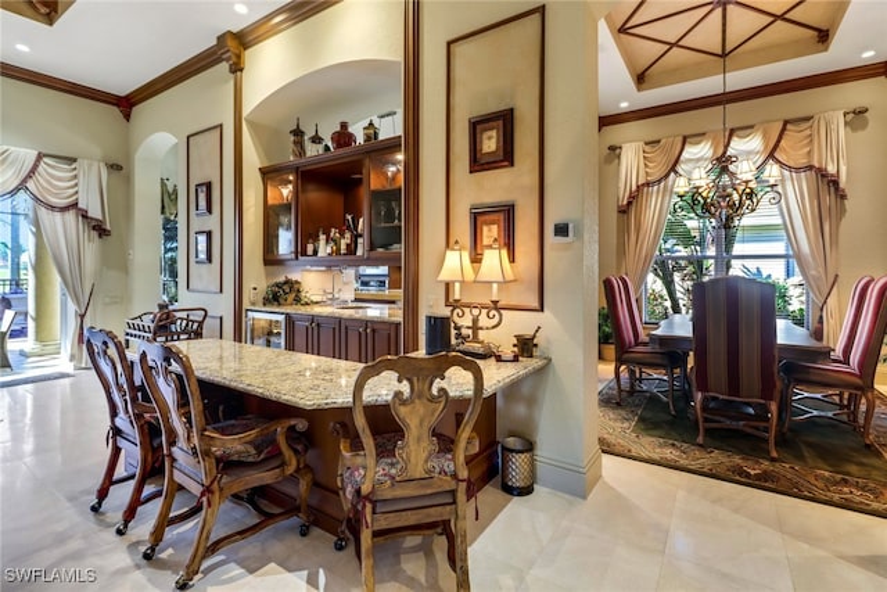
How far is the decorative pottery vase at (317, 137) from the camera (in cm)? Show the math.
Edges: (315, 123), (317, 155)
Real size ≈ 33.6 cm
Apparent size = √((317 - 315)² + (155 - 123)²) = 32 px
Focal length ≈ 430 px
Distance = focal length × real size / apparent size = 430 × 33.6 / 32 = 451.5 cm
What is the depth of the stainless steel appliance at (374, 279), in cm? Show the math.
Edges: (356, 279), (389, 279)
Real size ≈ 34.6 cm
Apparent size = 389 - 356 = 33 px
Distance = focal length × real size / apparent size = 430 × 34.6 / 33 = 450.8 cm
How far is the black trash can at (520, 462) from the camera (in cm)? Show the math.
Edges: (517, 436), (517, 496)
Real size ≈ 36.3 cm
Apparent size = 496 - 436 = 60 px
Distance = focal length × real size / apparent size = 430 × 36.3 / 60 = 260.1 cm
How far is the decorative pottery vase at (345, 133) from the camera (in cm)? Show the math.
Edges: (343, 121), (343, 148)
Real size ≈ 26.3 cm
Apparent size = 148 - 121 = 27 px
Distance = focal length × real size / apparent size = 430 × 26.3 / 27 = 418.9 cm
